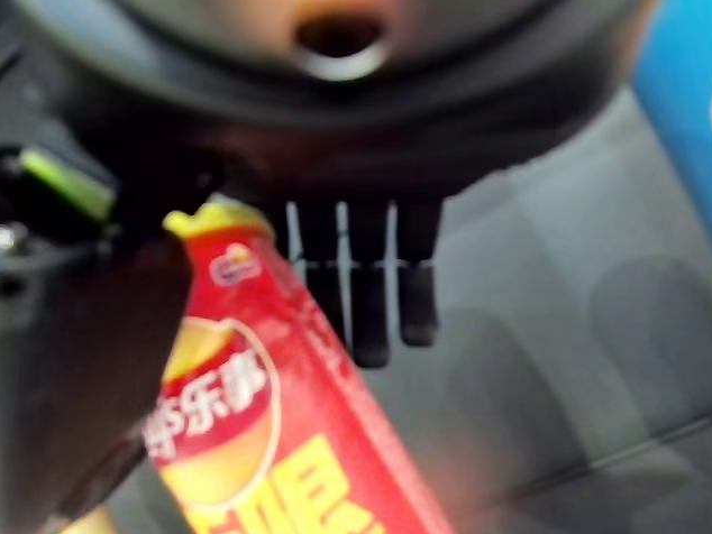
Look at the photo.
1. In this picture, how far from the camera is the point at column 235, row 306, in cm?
Close to 8 cm.
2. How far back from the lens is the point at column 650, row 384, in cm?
The depth is 19 cm.
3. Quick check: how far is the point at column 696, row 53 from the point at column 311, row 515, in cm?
Best guess: 28 cm.
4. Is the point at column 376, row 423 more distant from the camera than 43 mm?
Yep
